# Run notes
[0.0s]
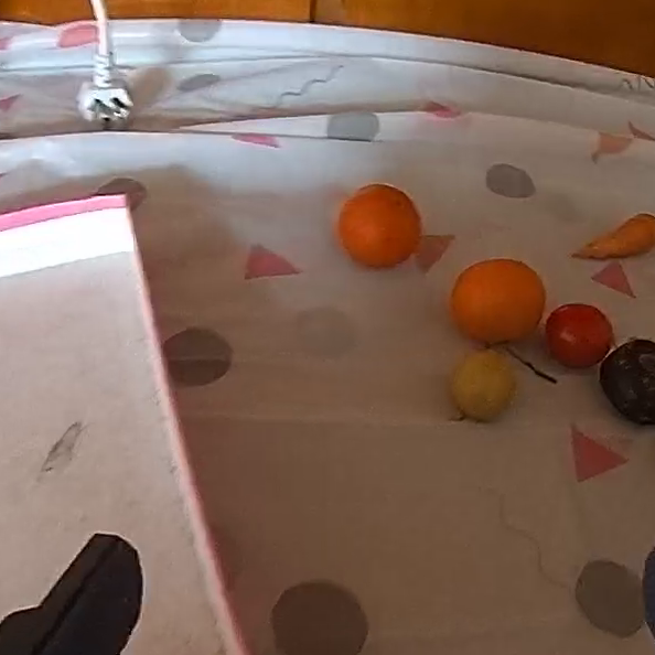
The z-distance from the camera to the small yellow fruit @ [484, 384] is 0.261 meters.
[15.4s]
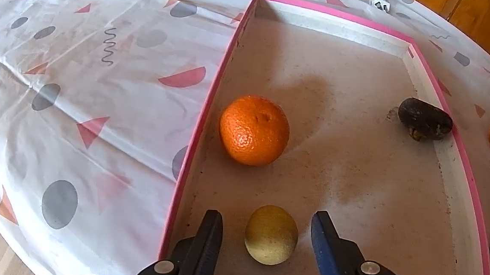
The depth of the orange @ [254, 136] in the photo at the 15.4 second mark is 0.129 meters.
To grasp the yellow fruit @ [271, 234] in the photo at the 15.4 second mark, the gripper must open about 0.025 meters.
